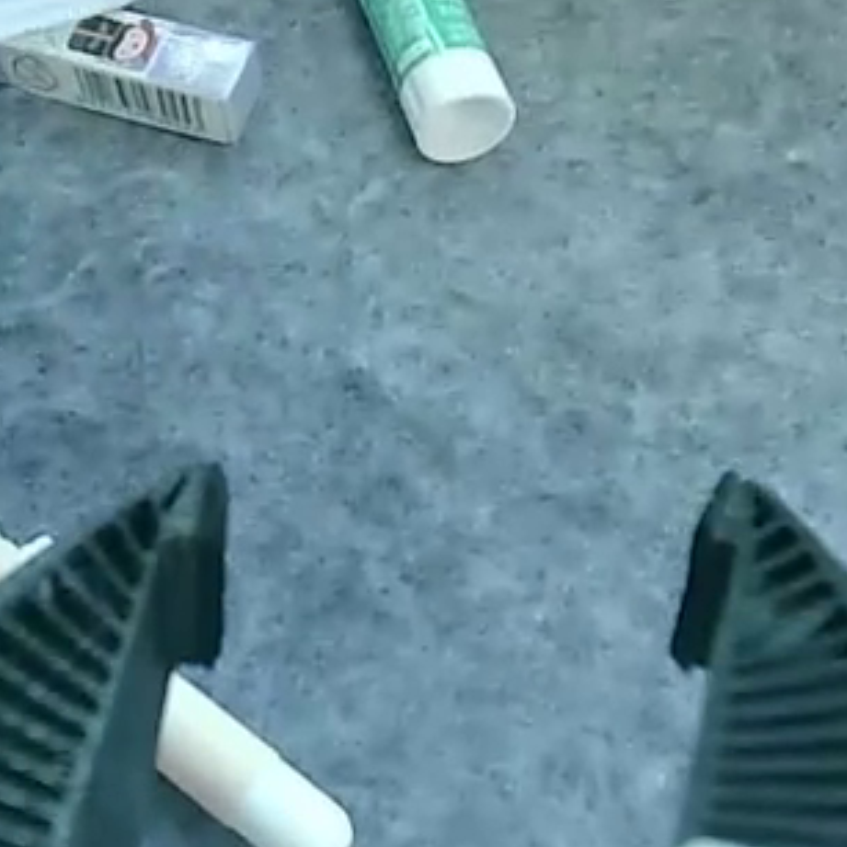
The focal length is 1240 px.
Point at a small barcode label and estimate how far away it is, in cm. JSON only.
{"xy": [133, 97], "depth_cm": 24.7}
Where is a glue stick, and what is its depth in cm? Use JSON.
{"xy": [459, 108], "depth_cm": 23.3}
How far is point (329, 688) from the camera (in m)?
0.188
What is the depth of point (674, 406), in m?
0.212
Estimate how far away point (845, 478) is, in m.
0.203
